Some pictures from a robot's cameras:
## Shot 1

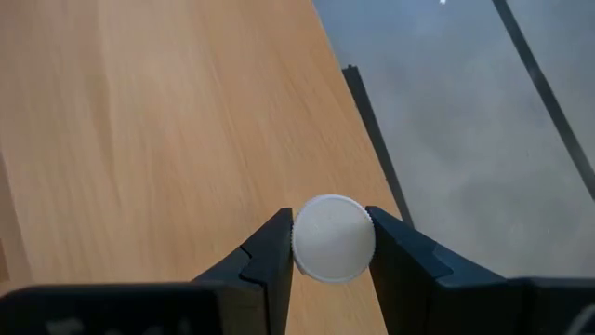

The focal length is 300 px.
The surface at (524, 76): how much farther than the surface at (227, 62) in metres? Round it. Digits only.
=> 1.15
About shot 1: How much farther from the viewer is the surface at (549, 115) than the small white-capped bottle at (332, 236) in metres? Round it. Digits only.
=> 1.23
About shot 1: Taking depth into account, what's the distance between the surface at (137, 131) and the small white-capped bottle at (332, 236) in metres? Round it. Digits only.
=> 0.14
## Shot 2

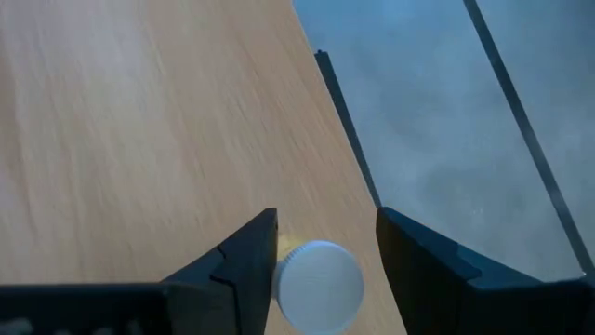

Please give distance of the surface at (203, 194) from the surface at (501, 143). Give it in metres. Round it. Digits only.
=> 1.65
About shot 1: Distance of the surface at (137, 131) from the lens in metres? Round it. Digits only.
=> 0.17
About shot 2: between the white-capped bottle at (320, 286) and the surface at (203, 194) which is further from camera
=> surface at (203, 194)
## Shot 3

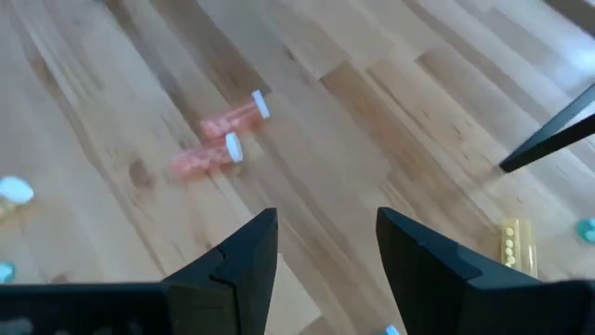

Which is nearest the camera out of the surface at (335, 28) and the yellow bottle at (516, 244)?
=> yellow bottle at (516, 244)
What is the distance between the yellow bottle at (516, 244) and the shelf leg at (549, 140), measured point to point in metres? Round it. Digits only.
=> 0.09
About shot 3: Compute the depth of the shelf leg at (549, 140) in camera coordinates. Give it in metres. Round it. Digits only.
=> 0.22
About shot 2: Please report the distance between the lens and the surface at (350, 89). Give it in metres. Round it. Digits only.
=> 1.31
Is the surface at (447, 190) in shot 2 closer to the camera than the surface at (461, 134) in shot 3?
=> no
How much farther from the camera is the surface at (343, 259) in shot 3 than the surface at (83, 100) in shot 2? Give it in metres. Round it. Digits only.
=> 0.12
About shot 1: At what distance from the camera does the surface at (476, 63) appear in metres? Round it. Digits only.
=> 1.31
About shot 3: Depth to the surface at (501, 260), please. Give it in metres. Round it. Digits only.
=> 0.25
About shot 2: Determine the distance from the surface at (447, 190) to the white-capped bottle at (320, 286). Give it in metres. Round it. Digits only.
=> 1.42
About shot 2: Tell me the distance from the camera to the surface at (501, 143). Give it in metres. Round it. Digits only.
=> 1.44
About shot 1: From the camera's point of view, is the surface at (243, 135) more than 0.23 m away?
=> no
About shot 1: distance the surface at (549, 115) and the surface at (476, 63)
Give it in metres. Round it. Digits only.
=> 0.40
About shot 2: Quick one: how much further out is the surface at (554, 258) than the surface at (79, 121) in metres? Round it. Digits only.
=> 1.28
